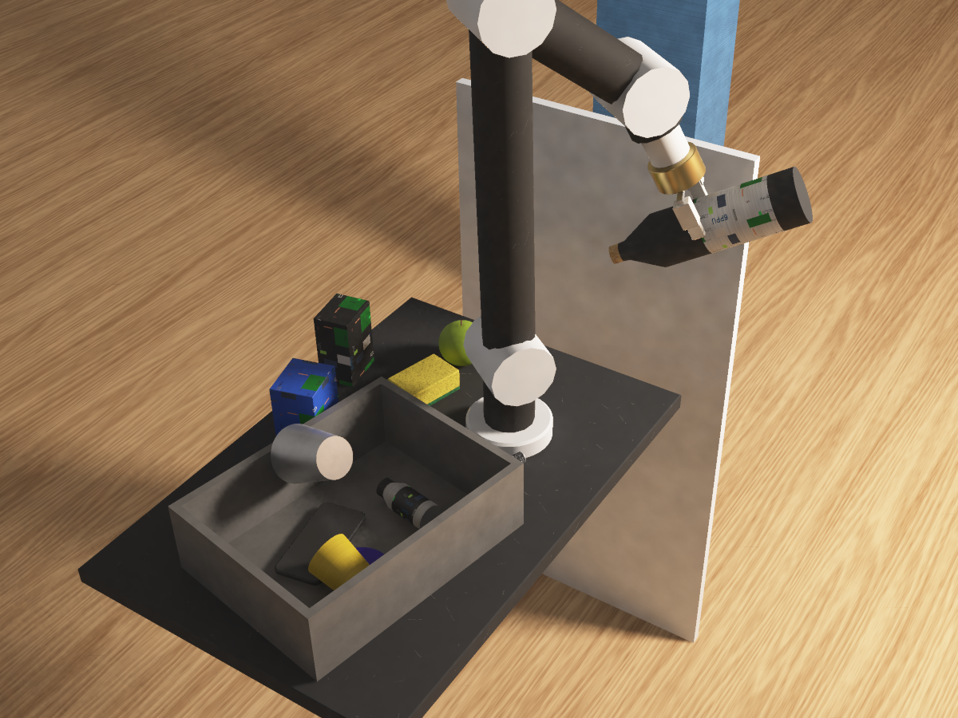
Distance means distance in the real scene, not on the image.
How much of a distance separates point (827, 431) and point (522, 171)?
1.807 metres

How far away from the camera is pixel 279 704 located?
8.562 feet

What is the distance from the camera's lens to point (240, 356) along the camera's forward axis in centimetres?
357.5

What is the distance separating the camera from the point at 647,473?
2.533 m

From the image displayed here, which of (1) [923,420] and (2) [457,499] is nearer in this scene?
(2) [457,499]

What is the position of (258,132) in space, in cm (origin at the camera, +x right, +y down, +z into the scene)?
(-81.4, -83.7, 468.9)

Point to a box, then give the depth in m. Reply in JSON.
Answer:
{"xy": [345, 337], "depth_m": 2.097}

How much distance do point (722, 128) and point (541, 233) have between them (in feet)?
3.454

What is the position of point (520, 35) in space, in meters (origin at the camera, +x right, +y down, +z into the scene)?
(0.051, -0.405, 1.591)

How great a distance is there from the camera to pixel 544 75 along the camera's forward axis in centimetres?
504.6

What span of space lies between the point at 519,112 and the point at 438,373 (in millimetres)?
576

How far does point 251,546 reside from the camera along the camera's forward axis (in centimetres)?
185.4

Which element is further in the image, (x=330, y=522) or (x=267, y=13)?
(x=267, y=13)

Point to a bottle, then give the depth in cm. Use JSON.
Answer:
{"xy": [721, 221], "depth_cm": 190.6}

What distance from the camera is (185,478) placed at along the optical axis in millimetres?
3169

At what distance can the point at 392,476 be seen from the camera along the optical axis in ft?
6.465

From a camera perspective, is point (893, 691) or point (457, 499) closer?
point (457, 499)

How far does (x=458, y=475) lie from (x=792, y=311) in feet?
6.686

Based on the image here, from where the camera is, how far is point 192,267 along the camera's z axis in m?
3.951
